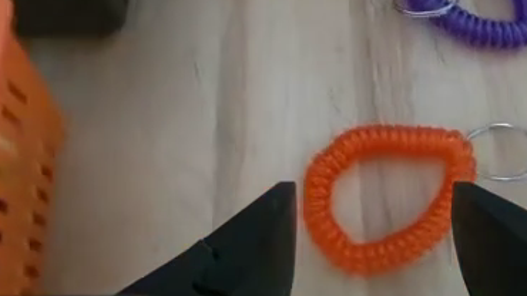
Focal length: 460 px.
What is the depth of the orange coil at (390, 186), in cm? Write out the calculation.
Actual size ≈ 4.5 cm
Opposite edges: (390, 125), (390, 271)
Apparent size = 271 − 125 = 146 px
Depth = focal length × actual size / apparent size = 460 × 4.5 / 146 = 14.2 cm
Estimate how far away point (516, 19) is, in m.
0.17
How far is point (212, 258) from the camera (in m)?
0.07
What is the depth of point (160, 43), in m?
0.17
